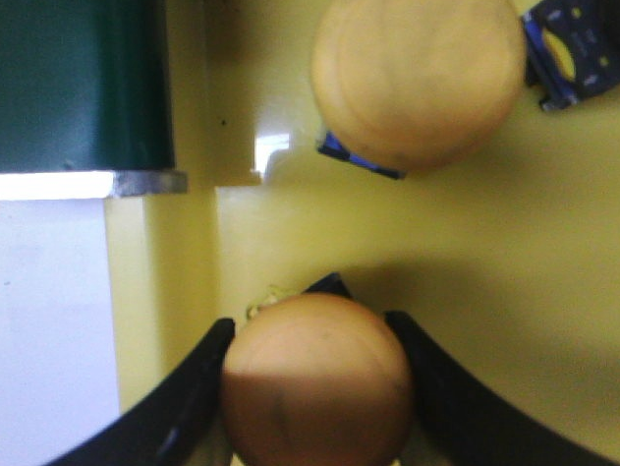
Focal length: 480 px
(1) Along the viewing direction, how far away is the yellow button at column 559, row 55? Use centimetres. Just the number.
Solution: 12.4
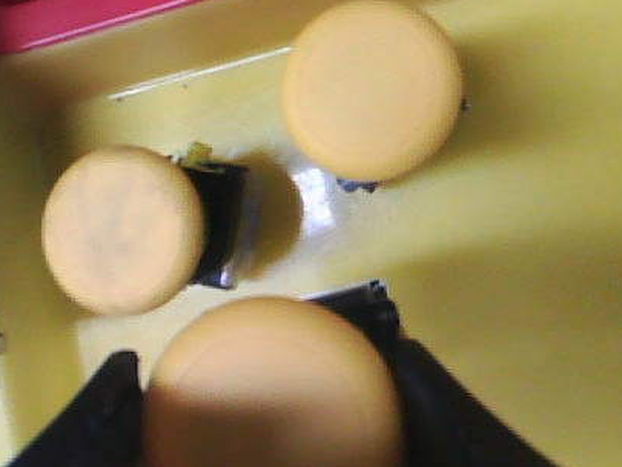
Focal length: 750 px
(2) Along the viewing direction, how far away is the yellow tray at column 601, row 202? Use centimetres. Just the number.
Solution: 23.0
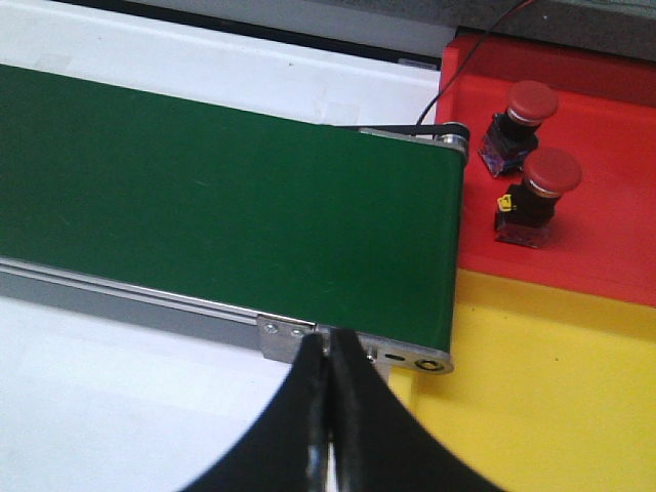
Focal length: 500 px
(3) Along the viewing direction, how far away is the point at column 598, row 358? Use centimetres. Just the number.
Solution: 35.1
